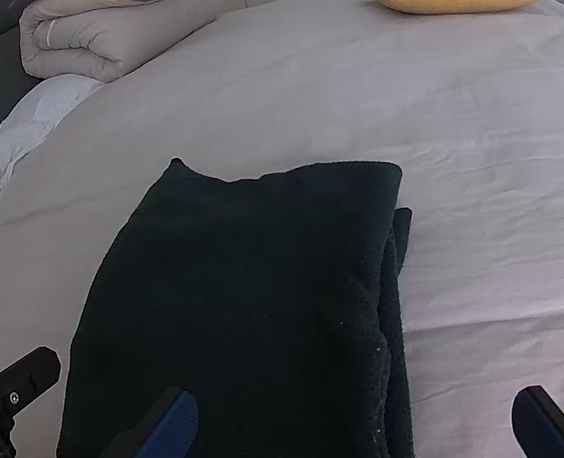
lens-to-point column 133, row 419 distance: 18 centimetres
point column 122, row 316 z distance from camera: 23 centimetres
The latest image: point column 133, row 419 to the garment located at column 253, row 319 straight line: 9 centimetres
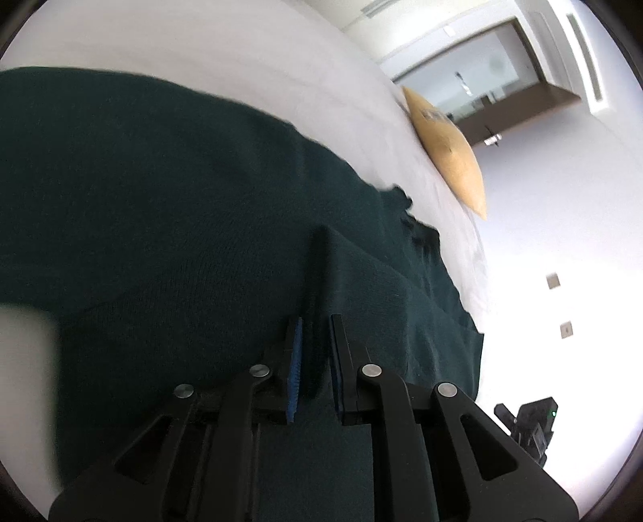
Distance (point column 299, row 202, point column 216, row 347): 12 centimetres
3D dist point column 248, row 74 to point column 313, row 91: 12 centimetres
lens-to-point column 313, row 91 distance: 29 centimetres
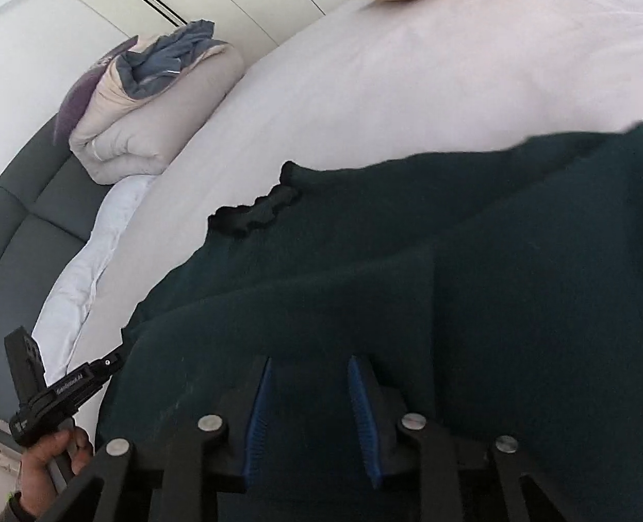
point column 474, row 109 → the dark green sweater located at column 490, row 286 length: 15 centimetres
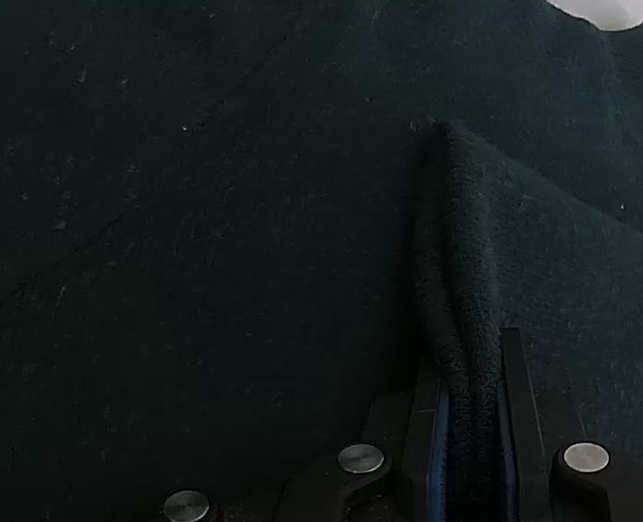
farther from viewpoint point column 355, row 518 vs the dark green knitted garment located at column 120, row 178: the dark green knitted garment located at column 120, row 178
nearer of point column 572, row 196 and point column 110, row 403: point column 110, row 403
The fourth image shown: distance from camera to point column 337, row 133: 16 centimetres
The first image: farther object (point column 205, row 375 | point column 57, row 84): point column 57, row 84
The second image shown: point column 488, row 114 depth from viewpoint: 203 centimetres
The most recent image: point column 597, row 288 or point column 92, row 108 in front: point column 92, row 108
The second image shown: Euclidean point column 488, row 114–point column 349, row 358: 335 centimetres
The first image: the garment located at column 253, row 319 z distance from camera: 21 centimetres
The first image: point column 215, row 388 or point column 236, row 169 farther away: point column 236, row 169
